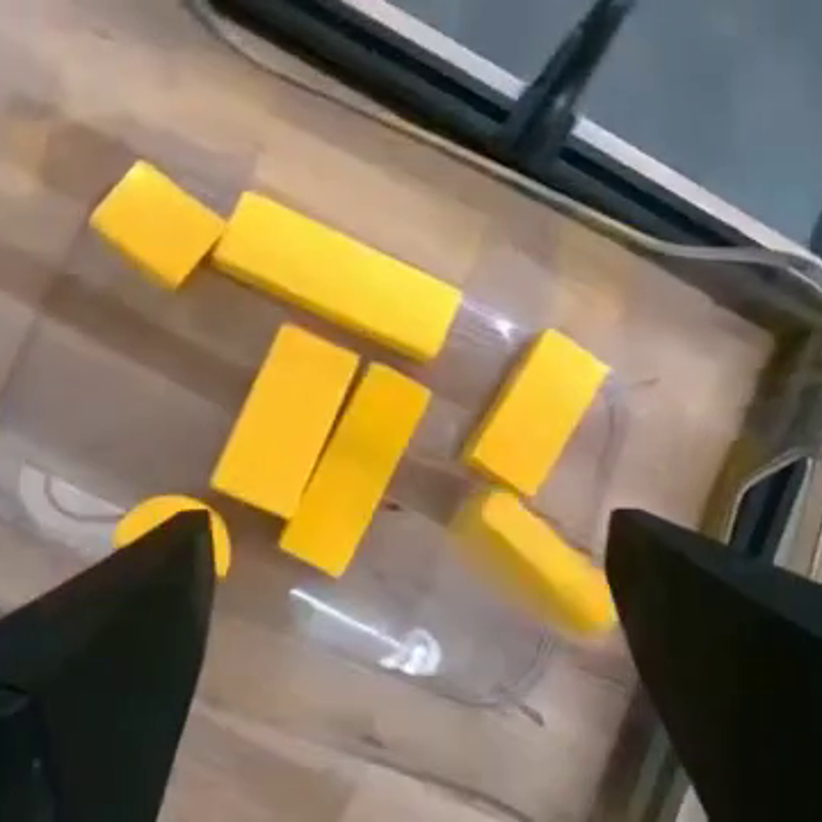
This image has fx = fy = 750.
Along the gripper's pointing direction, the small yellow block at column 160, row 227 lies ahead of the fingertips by 6.8in.
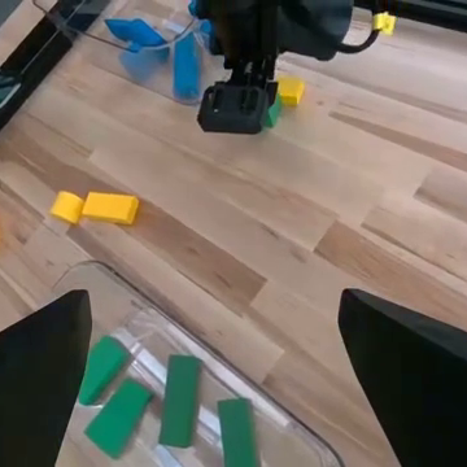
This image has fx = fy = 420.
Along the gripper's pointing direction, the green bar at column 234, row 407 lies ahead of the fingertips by 7.3in.
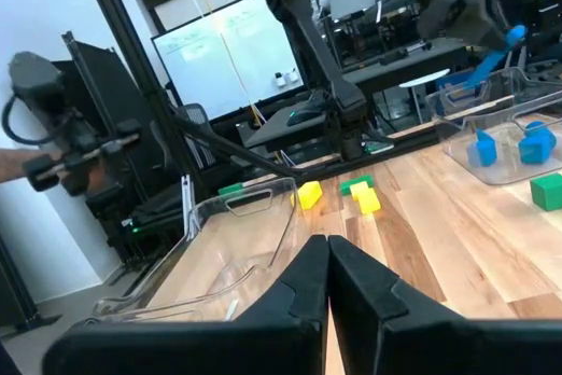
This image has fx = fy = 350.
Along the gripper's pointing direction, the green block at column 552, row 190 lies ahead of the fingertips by 10.4in.
